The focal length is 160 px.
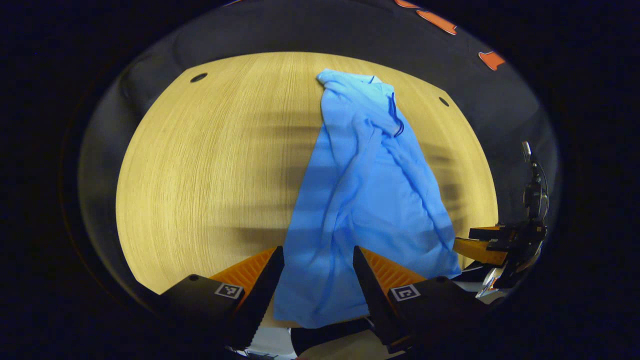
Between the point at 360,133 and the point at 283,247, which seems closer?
the point at 283,247

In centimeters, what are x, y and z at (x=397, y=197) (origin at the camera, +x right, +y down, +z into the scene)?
(10.9, 2.2, 20.6)

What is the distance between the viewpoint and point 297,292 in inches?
5.67

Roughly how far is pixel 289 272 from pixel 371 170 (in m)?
0.18

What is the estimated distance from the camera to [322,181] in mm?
200

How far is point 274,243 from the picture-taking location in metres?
0.17

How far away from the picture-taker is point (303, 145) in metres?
0.22

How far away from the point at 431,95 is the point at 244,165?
63.0 centimetres

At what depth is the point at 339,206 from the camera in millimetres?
185

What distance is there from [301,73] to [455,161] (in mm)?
440

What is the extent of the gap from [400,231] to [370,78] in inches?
16.11

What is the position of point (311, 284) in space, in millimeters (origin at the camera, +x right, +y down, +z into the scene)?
(-11, 132, 151)

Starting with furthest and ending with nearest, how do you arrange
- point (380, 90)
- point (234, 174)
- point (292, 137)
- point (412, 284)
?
point (380, 90) → point (292, 137) → point (234, 174) → point (412, 284)

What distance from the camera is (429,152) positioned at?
0.27 m

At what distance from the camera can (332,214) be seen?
181mm

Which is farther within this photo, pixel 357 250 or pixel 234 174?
pixel 234 174

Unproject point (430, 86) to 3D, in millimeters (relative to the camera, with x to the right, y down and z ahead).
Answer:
(453, -457, 417)

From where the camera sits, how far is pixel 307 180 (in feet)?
0.65

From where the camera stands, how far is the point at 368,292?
8.3 cm

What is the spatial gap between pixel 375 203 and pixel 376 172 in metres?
0.05

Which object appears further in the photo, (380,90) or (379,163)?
(380,90)

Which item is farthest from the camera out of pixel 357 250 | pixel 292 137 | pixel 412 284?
pixel 292 137

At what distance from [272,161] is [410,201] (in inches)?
8.11
